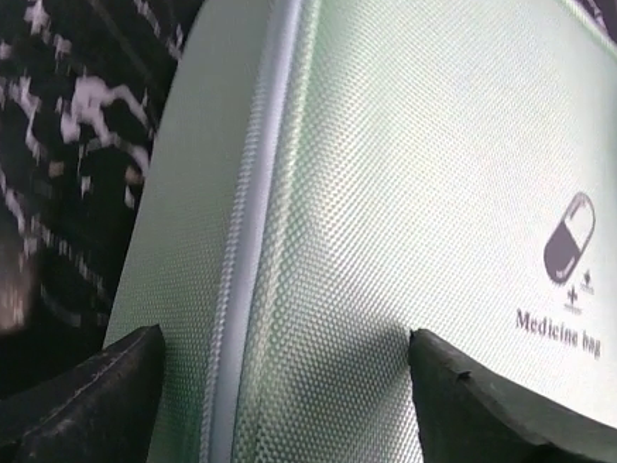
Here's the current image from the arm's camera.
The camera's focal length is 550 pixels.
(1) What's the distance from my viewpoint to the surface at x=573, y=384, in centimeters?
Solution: roughly 19.8 centimeters
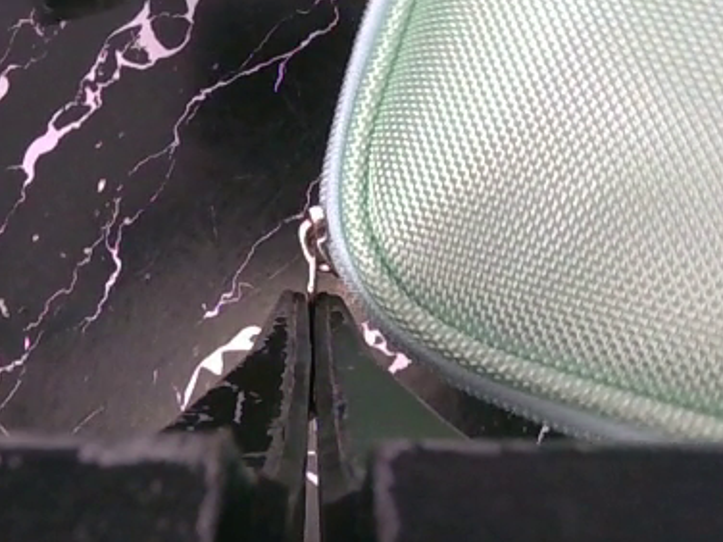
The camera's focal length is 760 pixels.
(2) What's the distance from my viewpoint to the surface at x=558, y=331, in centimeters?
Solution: roughly 12.7 centimeters
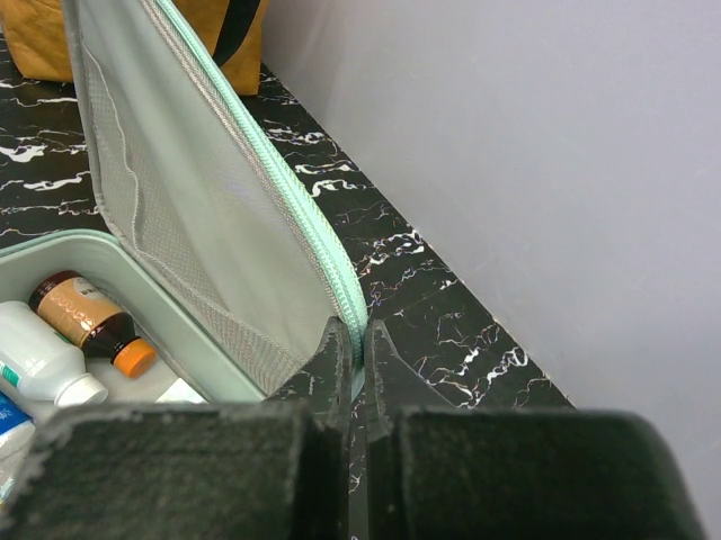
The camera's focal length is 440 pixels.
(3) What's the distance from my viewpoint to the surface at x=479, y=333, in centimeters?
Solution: roughly 57.3 centimeters
